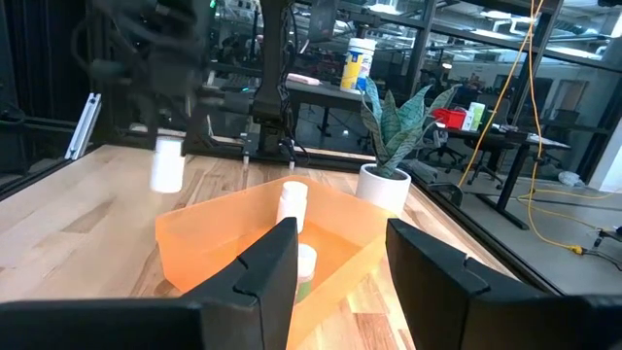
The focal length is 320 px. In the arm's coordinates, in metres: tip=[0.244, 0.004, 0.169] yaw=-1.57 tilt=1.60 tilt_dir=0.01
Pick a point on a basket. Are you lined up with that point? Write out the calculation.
Basket: pixel (244, 238)
Where the gripper would land if lowered straight down: below the image
Gap right in the image ≈ -0.082 m
Gap up in the image ≈ 0.282 m
Image right, in the arm's axes = (cos(yaw), sin(yaw)) = (cos(-1.57), sin(-1.57)) = (0.001, -1.000)
Image up, in the arm's axes = (-sin(yaw), cos(yaw)) = (1.000, 0.001)
Move = gap right × image right + gap up × image up = -0.082 × (0.001, -1.000) + 0.282 × (1.000, 0.001) = (0.282, 0.082) m
New position = tip + move = (0.244, 0.004) + (0.282, 0.082) = (0.526, 0.086) m
Length of the move = √(0.282² + 0.082²) = 0.294 m
Lined up (within 0.02 m)? 0.294 ≥ 0.02, so no
